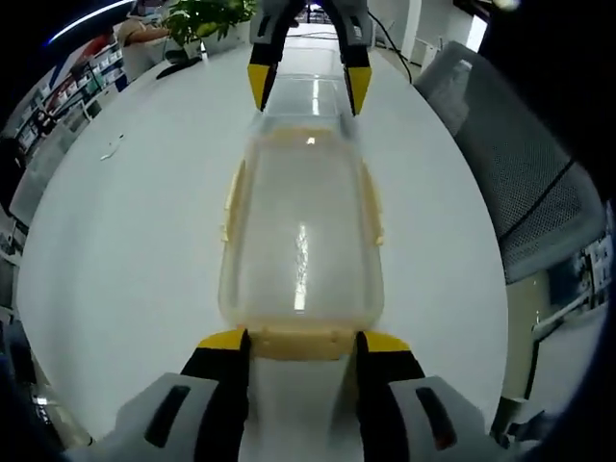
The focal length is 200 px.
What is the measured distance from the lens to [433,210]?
0.539 feet

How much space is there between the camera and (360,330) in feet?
0.40

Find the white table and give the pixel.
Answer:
(124,222)

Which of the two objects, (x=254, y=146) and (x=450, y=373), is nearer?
(x=450, y=373)

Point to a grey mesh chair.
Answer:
(524,163)

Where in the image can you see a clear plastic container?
(304, 222)

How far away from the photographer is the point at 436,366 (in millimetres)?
108

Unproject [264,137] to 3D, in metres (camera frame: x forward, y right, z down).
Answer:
(0.199, -0.044, -0.109)

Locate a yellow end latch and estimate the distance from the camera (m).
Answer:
[304,345], 0.114 m

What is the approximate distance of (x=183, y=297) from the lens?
5.09 inches

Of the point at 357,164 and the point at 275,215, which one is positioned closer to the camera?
the point at 275,215

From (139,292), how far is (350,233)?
18.6 cm

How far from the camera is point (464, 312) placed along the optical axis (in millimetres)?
125

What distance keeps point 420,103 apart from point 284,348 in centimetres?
41.1

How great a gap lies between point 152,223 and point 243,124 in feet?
0.50

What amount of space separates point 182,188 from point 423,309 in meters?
0.24

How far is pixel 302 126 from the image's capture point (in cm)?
20.7

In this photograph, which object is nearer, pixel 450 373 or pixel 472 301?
pixel 450 373

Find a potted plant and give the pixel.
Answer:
[208,17]

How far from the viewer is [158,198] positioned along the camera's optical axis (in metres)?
0.17

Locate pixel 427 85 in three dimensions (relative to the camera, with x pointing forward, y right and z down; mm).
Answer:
(284, 265, -330)

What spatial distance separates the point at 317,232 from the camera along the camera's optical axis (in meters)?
0.15
